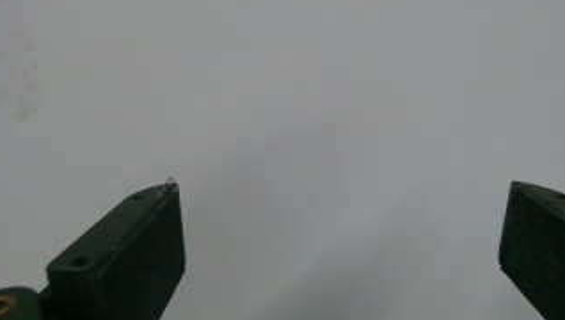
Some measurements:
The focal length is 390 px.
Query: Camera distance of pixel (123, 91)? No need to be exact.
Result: approximately 9in
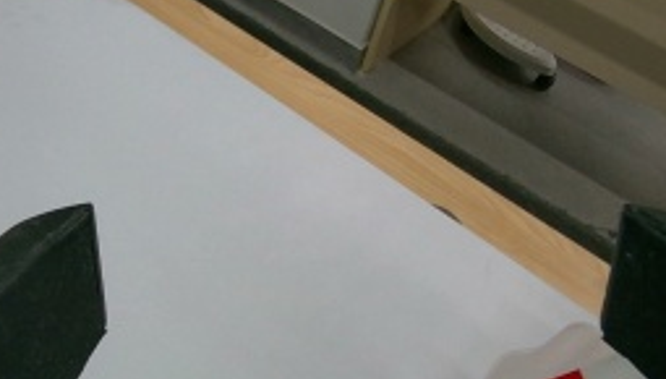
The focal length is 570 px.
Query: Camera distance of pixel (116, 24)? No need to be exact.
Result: approximately 21in
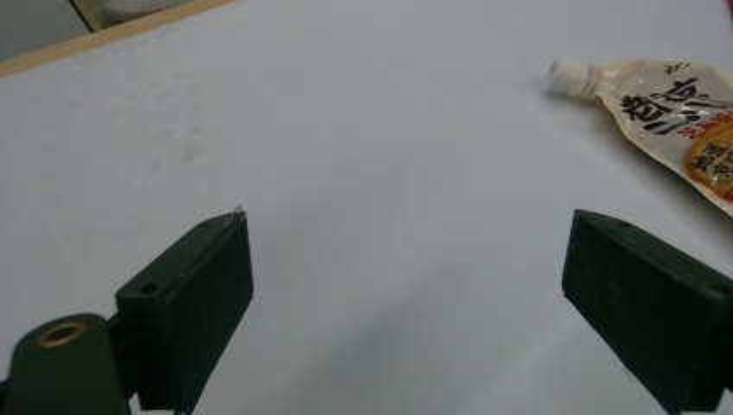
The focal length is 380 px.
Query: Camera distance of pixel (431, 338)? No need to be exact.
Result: approximately 6in
